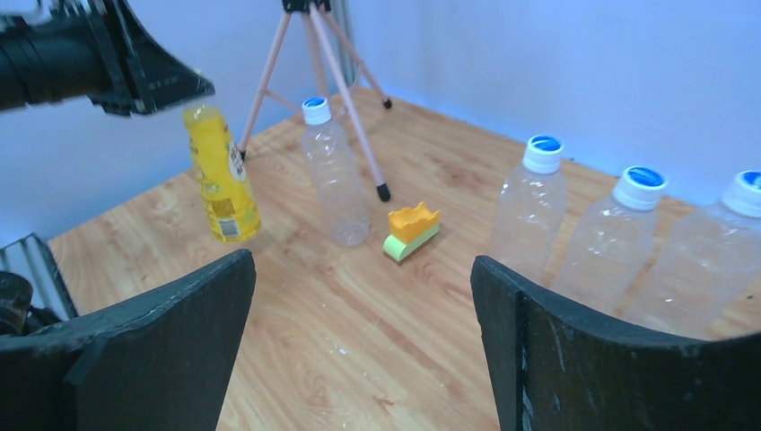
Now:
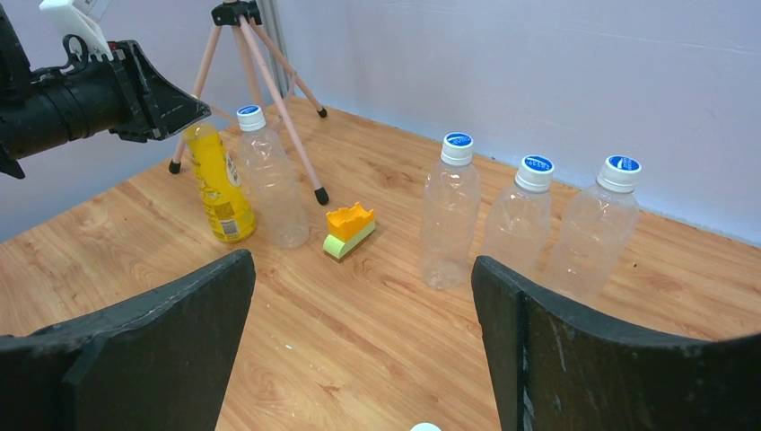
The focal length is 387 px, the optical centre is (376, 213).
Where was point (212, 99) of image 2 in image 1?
[278, 88]
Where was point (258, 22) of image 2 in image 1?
[328, 9]
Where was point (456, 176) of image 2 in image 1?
[539, 184]
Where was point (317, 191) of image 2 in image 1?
[379, 187]
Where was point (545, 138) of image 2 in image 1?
[638, 140]
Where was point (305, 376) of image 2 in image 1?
[358, 385]
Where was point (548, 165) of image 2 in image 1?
[659, 180]
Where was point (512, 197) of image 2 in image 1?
[607, 213]
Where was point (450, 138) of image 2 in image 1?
[535, 142]
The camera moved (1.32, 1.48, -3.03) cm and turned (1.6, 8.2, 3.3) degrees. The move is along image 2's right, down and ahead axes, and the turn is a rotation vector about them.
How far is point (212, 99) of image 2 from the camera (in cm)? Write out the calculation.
Same point in image 1: (278, 88)
Lens distortion: small
With the camera's turn undone = (278, 88) rotated by (-1.6, -8.2, -3.3) degrees = (210, 102)
Shift in y = 102 - 99 = 3 px, too small to triangulate
Depth ≈ 85.6 cm
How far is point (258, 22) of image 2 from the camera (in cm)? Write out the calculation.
Same point in image 1: (328, 9)
Lens distortion: small
With the camera's turn undone = (328, 9) rotated by (-1.6, -8.2, -3.3) degrees = (260, 21)
Shift in x = 260 - 258 = 2 px, too small to triangulate
Depth ≈ 60.2 cm
